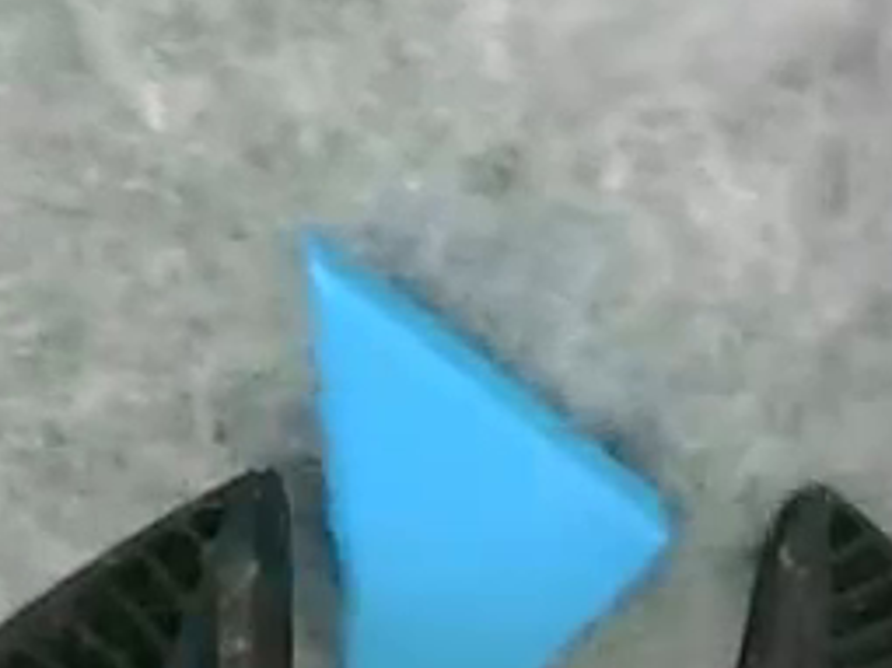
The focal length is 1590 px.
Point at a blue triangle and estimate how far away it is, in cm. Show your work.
Location: (463, 508)
Edges: (324, 525), (654, 486)
Span in the image = √((654 - 324)² + (525 - 486)²) = 332 px
True span ≈ 2.5 cm
Distance from the camera = focal length × true span / span in the image = 1590 × 2.5 / 332 = 12.0 cm
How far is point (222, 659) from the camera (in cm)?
11.2
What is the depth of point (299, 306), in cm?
11.8
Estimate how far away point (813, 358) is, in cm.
12.3
